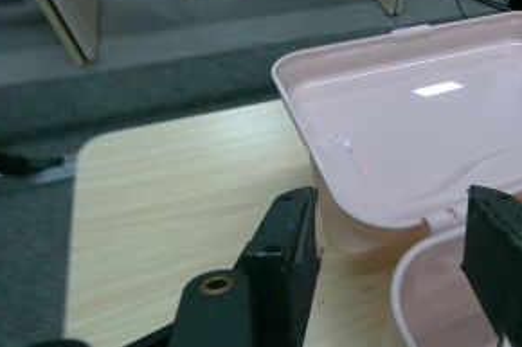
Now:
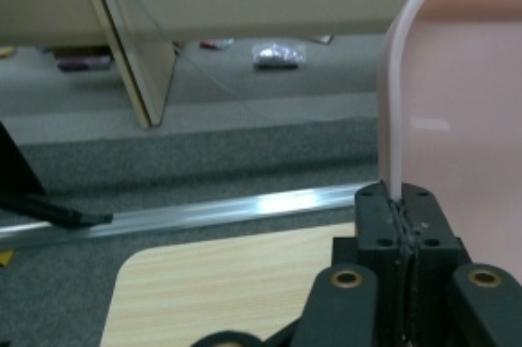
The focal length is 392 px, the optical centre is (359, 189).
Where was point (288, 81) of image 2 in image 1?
[232, 3]
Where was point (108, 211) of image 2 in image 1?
[57, 154]
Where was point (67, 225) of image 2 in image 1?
[14, 173]
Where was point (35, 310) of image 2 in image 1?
out of view
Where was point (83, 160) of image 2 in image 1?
[16, 105]
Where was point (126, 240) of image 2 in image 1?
hidden
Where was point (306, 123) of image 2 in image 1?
[258, 45]
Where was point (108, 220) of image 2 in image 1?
[59, 163]
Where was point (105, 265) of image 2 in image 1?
[66, 208]
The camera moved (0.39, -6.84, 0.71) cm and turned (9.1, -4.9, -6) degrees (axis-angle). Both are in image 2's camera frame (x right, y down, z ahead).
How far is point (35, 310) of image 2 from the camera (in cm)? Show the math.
Match in image 1: out of view, so can't triangulate
Estimated depth ≈ 93.5 cm
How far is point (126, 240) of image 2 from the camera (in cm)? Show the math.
Match in image 1: hidden, so can't triangulate
Estimated depth ≈ 109.1 cm
